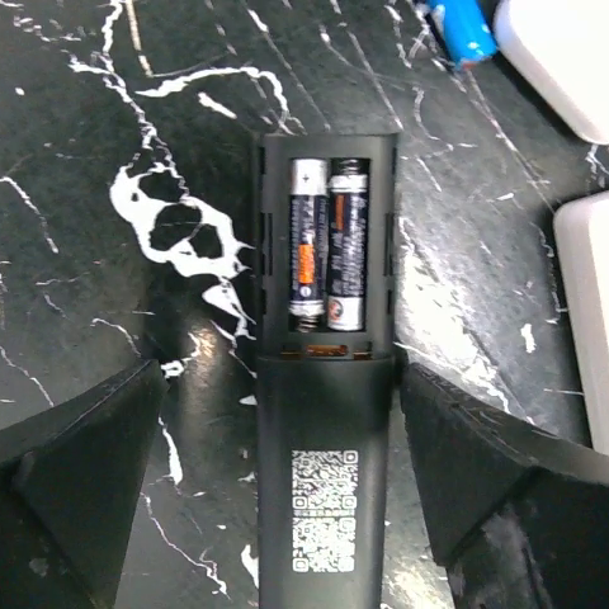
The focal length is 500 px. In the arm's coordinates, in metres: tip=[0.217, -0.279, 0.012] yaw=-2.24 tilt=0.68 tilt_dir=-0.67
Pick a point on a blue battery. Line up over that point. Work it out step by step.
Blue battery: pixel (458, 19)
Spot straight below the gripper: (278, 373)
Gap right in the picture ≈ 0.045 m
Gap up in the picture ≈ 0.095 m
Picture right, in the arm's axes = (cos(yaw), sin(yaw)) = (cos(-2.24), sin(-2.24)) = (-0.620, -0.784)
Picture up, in the arm's axes = (-sin(yaw), cos(yaw)) = (0.784, -0.620)
Move = gap right × picture right + gap up × picture up = 0.045 × (-0.620, -0.784) + 0.095 × (0.784, -0.620) = (0.047, -0.094) m
Target = tip + move = (0.217, -0.279) + (0.047, -0.094) = (0.264, -0.373) m
Length of the move = √(0.047² + (-0.094)²) = 0.105 m
Already lined up (within 0.02 m)? 0.105 ≥ 0.02, so no
